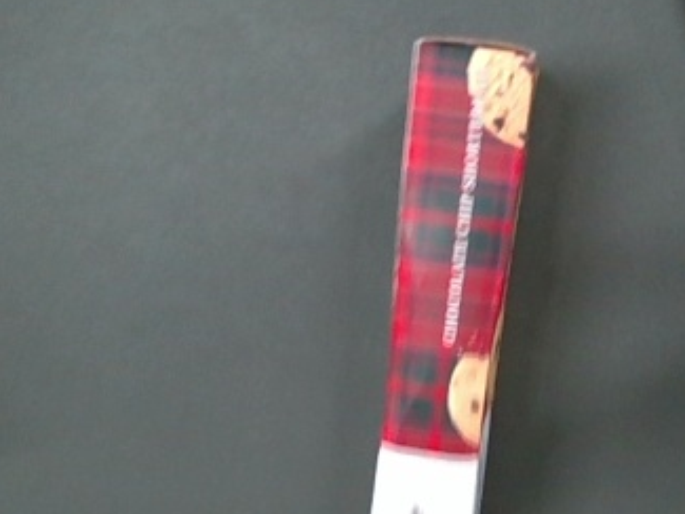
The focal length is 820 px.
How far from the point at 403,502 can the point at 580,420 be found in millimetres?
129

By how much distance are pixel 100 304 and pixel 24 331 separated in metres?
0.041

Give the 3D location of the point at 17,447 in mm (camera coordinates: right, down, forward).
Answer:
(-161, 97, 432)

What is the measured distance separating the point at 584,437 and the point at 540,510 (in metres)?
0.045

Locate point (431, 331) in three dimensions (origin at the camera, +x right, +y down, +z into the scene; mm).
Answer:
(31, 26, 285)

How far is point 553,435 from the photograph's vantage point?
0.385m

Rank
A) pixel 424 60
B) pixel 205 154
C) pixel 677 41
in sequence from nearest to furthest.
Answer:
pixel 424 60, pixel 677 41, pixel 205 154

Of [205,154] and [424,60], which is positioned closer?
[424,60]

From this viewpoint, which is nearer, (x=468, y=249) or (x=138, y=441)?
(x=468, y=249)

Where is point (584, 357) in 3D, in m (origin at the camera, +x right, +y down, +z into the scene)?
(0.116, 0.048, 0.378)

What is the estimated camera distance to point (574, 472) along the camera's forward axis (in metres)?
0.386

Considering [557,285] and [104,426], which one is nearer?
[557,285]

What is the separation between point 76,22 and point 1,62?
0.040 meters

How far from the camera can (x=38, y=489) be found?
1.425 feet

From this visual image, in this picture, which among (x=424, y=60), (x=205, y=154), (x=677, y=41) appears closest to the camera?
(x=424, y=60)

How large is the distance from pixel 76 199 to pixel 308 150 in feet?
0.364

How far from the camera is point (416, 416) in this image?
0.290 metres

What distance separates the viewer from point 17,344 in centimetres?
42.3

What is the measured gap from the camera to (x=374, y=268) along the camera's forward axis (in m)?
0.388

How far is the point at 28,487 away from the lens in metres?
0.435

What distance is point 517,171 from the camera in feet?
0.900

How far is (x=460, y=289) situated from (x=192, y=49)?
0.594ft

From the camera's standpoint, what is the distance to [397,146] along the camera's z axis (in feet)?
1.243
